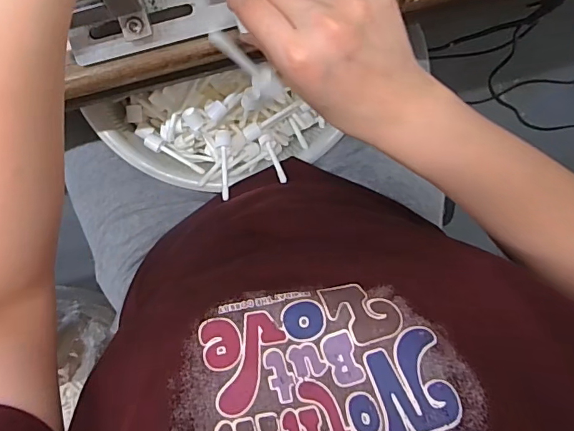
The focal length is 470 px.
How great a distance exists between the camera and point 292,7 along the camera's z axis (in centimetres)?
25.0

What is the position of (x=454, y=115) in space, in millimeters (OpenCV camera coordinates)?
(96, -59, 283)

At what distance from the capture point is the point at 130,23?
0.302 metres

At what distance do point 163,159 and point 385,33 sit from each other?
13.80 inches

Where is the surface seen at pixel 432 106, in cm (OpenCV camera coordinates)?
(8.3, -6.4, 28.0)

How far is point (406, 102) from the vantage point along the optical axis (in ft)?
0.901

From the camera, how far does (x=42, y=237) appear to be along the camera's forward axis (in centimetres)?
23.2

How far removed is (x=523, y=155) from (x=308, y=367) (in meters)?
0.178

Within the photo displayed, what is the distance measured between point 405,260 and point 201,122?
301 mm

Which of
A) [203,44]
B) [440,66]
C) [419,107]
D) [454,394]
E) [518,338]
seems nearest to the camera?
[454,394]

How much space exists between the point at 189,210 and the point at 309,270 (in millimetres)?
244

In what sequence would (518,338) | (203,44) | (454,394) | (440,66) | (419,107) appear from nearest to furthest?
(454,394) → (518,338) → (419,107) → (203,44) → (440,66)

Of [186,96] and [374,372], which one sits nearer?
[374,372]

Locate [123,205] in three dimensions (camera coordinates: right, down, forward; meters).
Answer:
(-0.188, -0.011, 0.517)

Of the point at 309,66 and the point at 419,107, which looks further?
the point at 419,107

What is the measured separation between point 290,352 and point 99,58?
0.808ft

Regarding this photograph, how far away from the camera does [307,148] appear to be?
0.554 metres

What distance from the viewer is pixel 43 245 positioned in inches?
9.25

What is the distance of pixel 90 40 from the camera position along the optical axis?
1.046 feet

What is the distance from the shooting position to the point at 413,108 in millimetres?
277

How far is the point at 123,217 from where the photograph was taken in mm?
515

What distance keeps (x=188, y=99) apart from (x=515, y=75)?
924 mm
